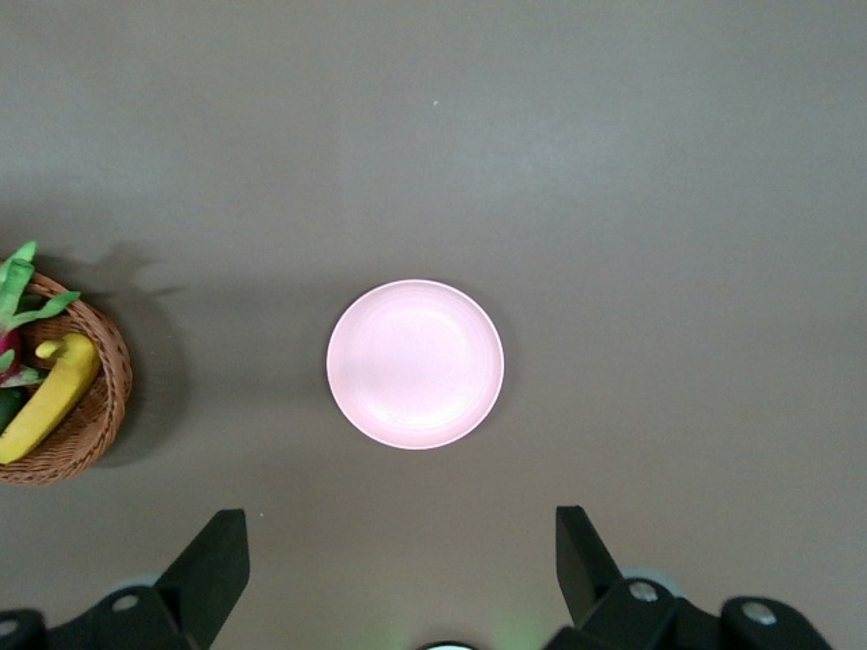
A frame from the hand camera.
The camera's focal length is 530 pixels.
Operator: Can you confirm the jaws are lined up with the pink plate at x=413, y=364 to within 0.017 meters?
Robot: nope
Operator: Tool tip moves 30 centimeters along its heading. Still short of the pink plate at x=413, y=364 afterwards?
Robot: yep
